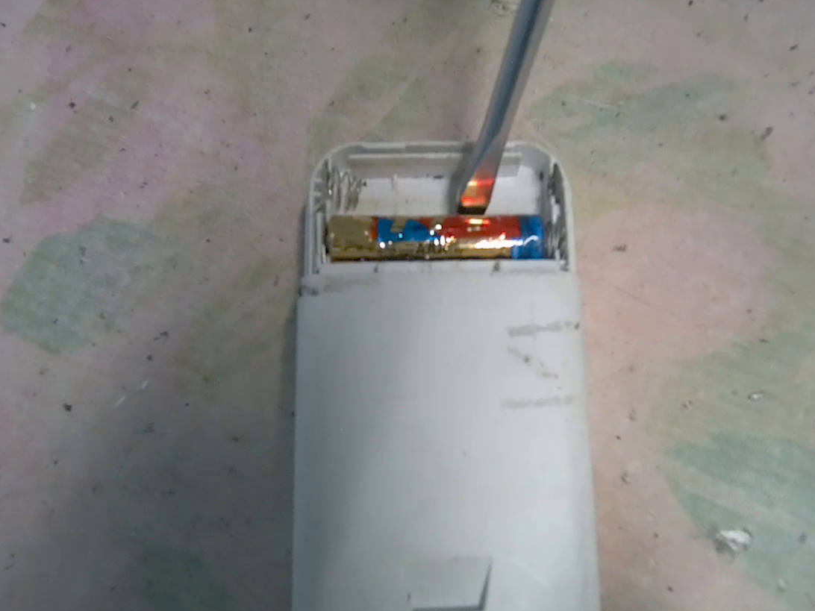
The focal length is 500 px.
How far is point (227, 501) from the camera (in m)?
0.114
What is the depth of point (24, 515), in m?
0.123
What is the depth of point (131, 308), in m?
0.125
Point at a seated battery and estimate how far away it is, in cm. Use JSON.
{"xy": [363, 238], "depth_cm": 9.8}
